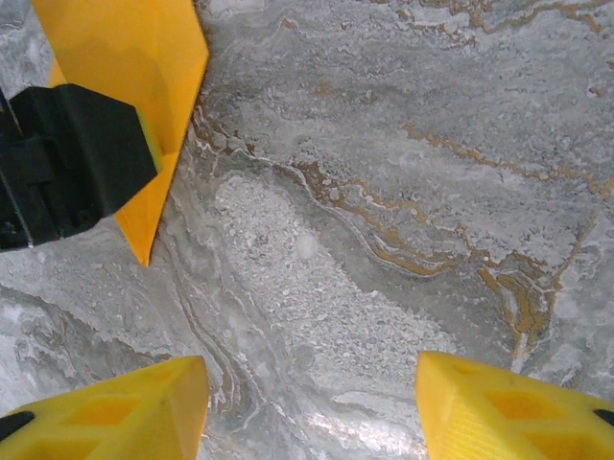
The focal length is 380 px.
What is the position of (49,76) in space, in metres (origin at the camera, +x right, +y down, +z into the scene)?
(-0.207, -0.124, 0.297)

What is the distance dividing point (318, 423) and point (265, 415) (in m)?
0.033

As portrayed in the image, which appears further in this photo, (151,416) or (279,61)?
(279,61)

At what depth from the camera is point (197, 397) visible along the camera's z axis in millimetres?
87

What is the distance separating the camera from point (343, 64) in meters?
0.168

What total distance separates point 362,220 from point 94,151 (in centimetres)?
12.3

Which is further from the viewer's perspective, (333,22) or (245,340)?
(245,340)

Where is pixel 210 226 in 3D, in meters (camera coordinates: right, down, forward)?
(-0.056, -0.002, 0.214)

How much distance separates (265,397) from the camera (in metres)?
0.199

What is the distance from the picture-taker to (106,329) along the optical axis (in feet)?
0.889

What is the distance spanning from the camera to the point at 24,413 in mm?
65

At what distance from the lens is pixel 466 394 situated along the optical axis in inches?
2.70

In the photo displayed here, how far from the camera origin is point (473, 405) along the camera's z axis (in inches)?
2.54

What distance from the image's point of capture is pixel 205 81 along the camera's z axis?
0.211 m

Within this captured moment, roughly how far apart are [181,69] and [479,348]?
0.211 meters

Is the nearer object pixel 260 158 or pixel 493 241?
pixel 493 241

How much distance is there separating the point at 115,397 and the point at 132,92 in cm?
21.2

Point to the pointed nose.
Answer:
[144, 105]
